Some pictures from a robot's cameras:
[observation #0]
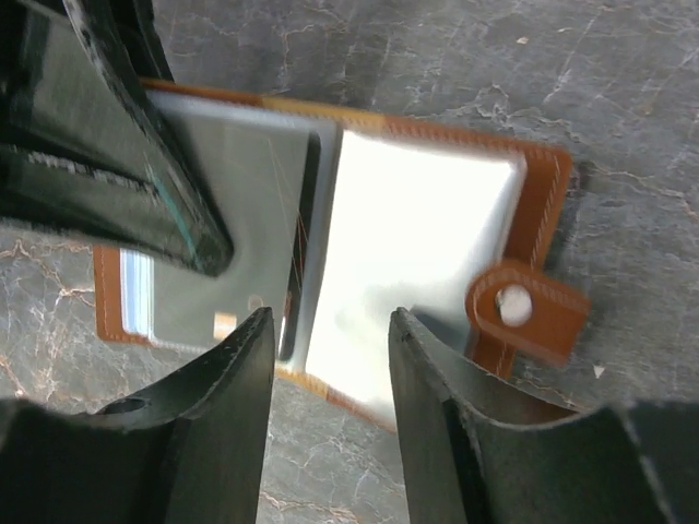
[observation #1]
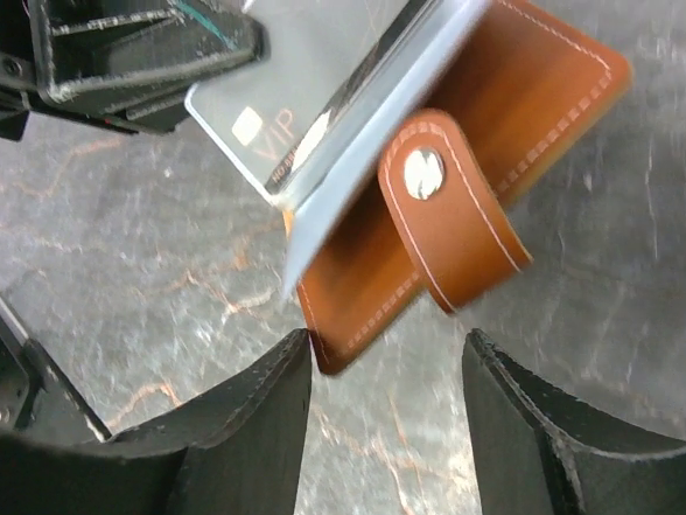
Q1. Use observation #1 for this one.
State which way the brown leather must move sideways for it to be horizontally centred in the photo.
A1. Left.

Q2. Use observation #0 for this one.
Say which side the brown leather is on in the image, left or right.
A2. Right.

